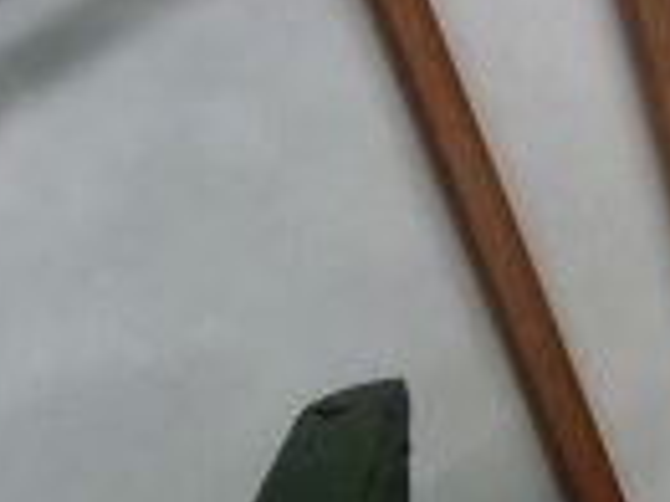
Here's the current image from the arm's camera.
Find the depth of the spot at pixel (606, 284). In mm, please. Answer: ~135 millimeters.
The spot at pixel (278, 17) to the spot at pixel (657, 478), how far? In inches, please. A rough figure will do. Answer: ~3 inches.
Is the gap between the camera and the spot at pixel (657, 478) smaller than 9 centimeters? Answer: No.
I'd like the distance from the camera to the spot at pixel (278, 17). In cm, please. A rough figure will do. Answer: ~15 centimeters.
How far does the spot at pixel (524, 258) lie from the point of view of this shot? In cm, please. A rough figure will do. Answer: ~14 centimeters.
